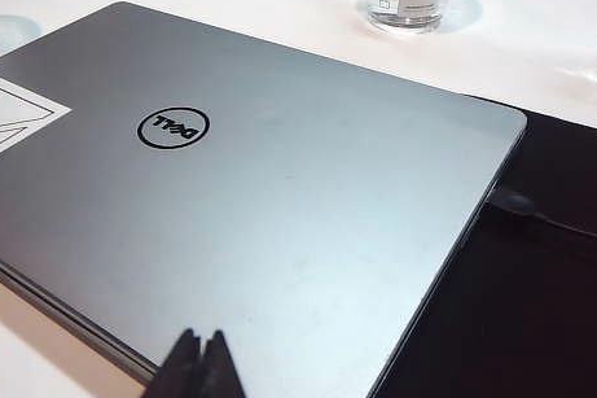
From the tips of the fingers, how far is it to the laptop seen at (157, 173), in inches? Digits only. 8.2
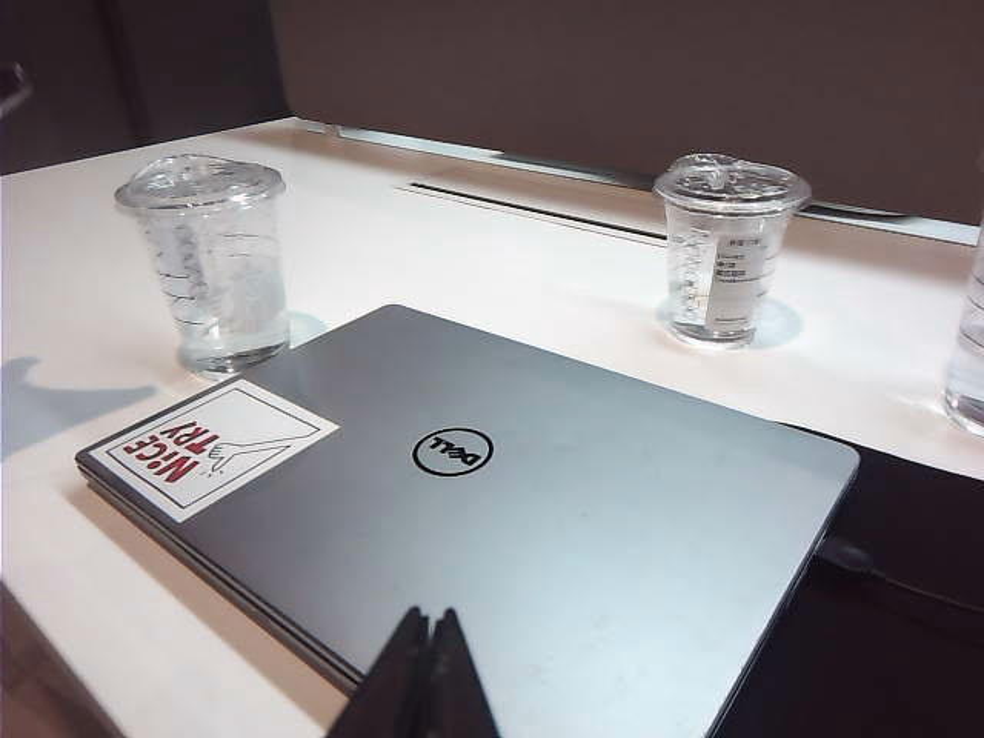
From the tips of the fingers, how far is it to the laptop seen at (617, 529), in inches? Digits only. 8.3
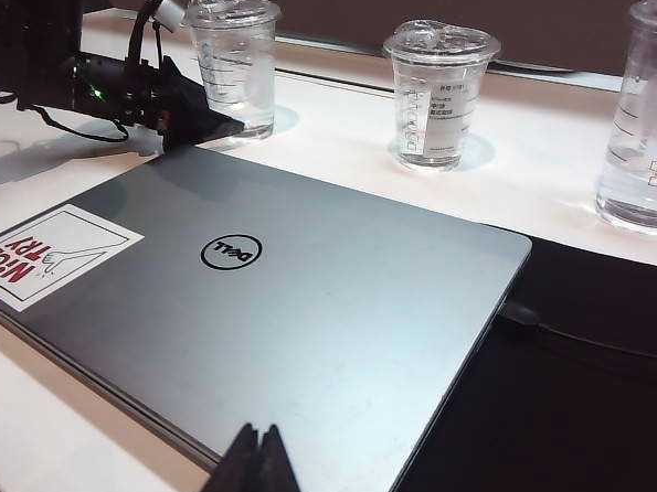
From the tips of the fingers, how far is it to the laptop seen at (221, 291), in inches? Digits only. 8.1
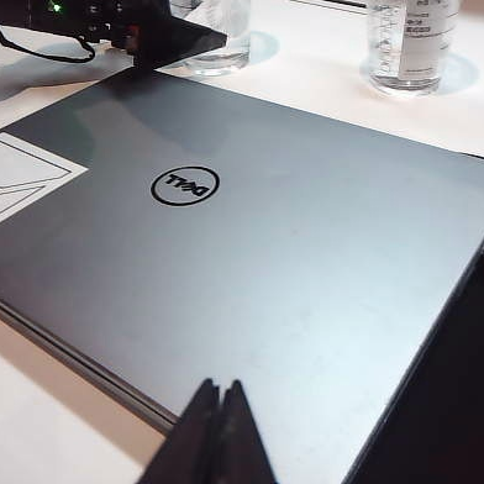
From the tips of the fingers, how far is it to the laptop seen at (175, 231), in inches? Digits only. 8.2
